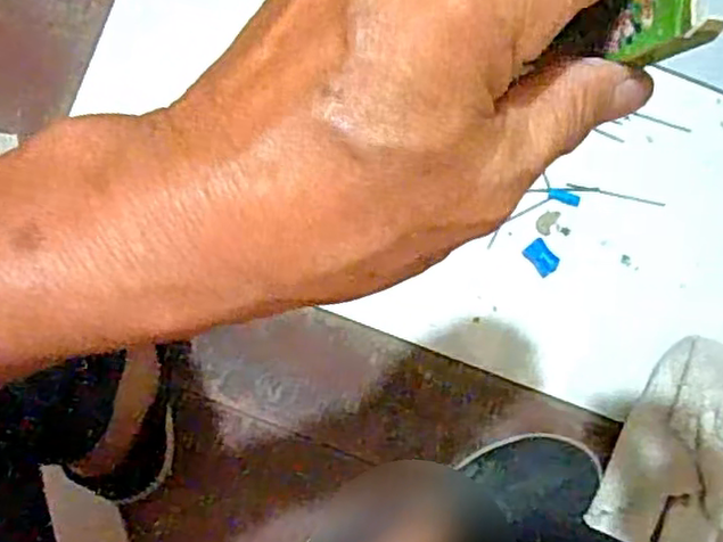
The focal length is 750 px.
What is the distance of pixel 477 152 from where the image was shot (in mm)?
154

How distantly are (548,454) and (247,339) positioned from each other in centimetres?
27.6

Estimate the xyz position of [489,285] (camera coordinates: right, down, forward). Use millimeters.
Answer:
(115, 14, 666)

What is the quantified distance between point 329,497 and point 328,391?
0.092 meters

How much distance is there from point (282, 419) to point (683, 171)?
1.369 ft

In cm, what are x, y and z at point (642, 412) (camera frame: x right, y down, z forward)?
(23.6, 11.9, 62.5)

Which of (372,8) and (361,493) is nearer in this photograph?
(372,8)

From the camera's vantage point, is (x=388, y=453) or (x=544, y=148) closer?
(x=544, y=148)

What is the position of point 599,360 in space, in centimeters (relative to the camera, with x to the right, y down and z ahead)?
(21.2, 8.0, 66.3)

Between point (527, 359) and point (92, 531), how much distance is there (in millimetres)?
386

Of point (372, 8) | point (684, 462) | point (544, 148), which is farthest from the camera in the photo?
point (684, 462)

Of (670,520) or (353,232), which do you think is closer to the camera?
(353,232)

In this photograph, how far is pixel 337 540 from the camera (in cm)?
64.2

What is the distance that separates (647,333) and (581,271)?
7.9 centimetres

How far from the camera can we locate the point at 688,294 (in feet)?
2.176

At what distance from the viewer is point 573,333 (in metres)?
0.665

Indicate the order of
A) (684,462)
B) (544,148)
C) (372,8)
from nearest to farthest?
(372,8)
(544,148)
(684,462)

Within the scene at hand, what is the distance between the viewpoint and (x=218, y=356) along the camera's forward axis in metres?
0.646

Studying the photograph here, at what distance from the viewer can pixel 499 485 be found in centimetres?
63.0

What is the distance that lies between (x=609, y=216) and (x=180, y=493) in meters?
0.445

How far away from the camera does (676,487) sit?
24.30 inches

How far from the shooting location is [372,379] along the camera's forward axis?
666 millimetres

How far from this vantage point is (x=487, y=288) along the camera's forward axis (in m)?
0.666
